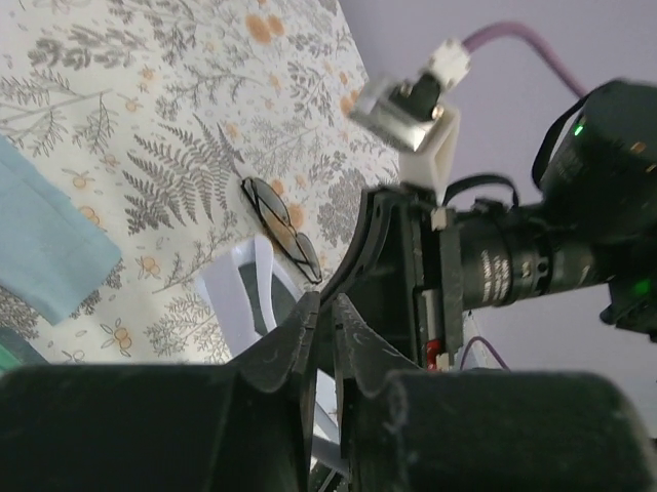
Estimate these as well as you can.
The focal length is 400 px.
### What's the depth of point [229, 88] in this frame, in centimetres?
44.3 cm

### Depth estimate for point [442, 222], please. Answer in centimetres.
18.6 cm

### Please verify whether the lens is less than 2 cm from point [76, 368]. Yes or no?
no

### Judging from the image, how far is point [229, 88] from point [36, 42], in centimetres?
18.2 cm

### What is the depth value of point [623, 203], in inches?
6.9 in

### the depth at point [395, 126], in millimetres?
202 mm

